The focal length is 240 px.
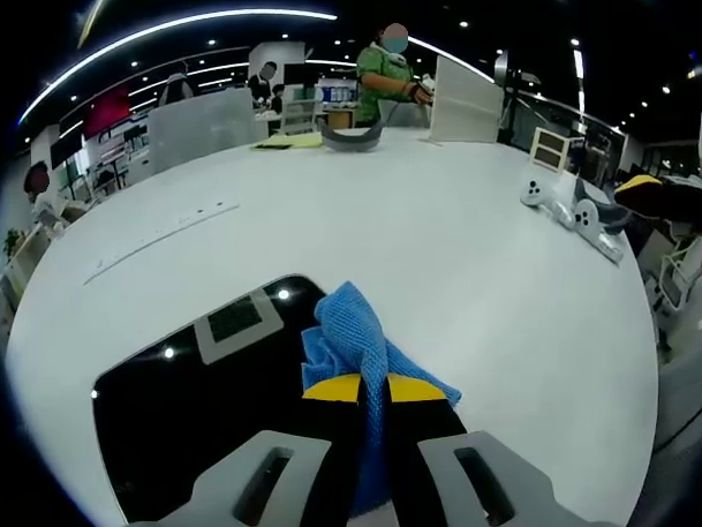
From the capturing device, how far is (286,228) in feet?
0.89

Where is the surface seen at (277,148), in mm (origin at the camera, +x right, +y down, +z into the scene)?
(-232, -354, 672)

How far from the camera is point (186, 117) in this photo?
636 mm

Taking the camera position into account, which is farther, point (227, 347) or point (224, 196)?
point (224, 196)

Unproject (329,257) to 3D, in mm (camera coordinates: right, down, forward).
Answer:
(-20, -5, 228)

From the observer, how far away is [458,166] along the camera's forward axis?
53.0 cm

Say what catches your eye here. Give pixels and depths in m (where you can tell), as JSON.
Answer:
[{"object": "blue cleaning cloth", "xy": [352, 332], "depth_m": 0.118}, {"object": "dark mirror", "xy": [182, 406]}, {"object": "white table", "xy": [446, 249], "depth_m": 0.239}]

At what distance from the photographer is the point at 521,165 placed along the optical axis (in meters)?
0.70

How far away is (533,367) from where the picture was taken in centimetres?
12.6

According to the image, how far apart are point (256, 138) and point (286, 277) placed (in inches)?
35.73

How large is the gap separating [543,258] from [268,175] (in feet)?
1.57

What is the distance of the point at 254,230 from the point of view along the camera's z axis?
271 millimetres

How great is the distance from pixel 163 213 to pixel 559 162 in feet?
4.63

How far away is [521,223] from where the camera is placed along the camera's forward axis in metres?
0.30

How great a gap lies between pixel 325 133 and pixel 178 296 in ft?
1.78

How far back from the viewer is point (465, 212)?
0.31 meters

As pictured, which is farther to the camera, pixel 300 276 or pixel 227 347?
pixel 300 276
